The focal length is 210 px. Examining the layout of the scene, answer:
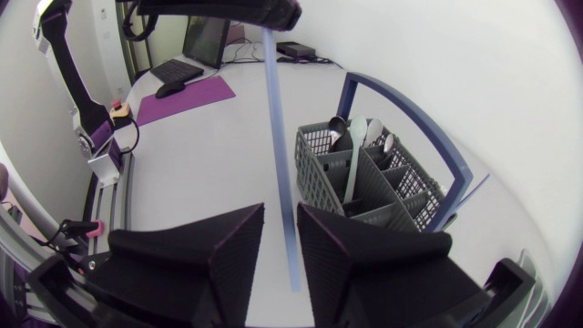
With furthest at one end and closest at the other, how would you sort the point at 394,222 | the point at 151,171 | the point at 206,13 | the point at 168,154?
the point at 168,154, the point at 151,171, the point at 394,222, the point at 206,13

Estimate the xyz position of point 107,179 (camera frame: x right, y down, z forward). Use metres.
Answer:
(-0.358, 0.054, 0.308)

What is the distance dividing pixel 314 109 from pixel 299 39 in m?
0.826

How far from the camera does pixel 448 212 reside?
130 millimetres

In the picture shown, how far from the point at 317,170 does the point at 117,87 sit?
118.86 inches

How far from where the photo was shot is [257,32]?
1.671 metres

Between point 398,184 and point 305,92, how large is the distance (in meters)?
0.486

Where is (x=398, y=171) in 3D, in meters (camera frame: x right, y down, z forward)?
(0.165, 0.026, 0.264)

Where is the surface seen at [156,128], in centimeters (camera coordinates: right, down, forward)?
(-37.0, -7.5, 52.0)

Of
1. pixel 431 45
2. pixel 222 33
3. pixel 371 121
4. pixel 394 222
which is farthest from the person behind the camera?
pixel 222 33

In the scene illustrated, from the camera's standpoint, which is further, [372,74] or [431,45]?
[372,74]

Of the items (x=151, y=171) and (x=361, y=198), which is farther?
(x=151, y=171)

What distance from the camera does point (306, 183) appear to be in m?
0.310

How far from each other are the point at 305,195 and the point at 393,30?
2.306ft

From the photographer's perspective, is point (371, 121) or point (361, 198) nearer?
point (361, 198)

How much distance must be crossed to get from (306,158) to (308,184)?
0.138 feet

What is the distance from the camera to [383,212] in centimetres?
21.5

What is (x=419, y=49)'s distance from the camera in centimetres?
53.7

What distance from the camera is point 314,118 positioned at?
1.819 feet

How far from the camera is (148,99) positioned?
670 mm

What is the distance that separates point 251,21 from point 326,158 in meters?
0.232

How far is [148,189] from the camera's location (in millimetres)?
357

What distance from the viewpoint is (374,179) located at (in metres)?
0.250
